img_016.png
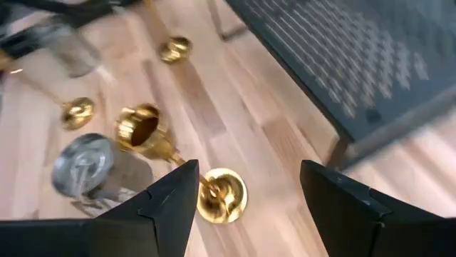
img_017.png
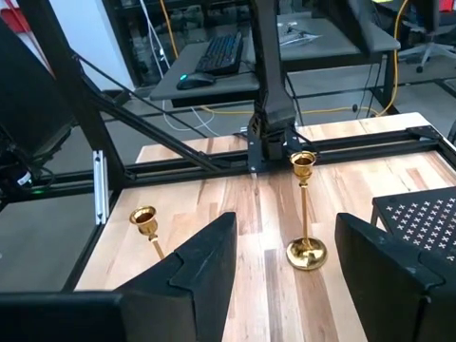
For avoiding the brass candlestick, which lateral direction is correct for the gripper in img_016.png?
Right
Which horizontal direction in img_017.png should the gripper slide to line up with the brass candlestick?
Right
